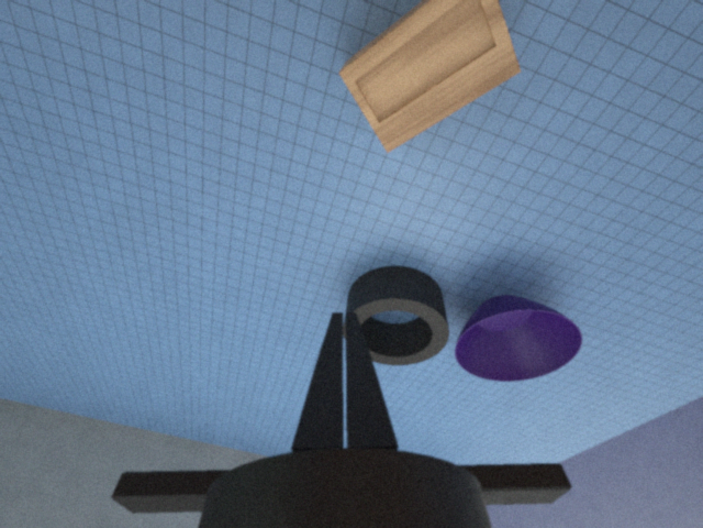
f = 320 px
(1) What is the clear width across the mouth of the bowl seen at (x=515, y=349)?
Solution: 116 mm
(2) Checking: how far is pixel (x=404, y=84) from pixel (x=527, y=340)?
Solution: 305 mm
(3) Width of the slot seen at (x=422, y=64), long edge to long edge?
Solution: 29 mm
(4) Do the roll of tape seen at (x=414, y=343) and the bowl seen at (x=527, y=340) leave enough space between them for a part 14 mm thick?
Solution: Nope
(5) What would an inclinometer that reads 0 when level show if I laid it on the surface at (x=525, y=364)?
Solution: 61°
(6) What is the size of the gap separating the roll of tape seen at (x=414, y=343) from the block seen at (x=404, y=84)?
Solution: 135 mm
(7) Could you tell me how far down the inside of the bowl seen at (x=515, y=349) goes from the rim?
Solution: 47 mm
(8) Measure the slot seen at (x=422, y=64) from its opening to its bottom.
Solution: 4 mm
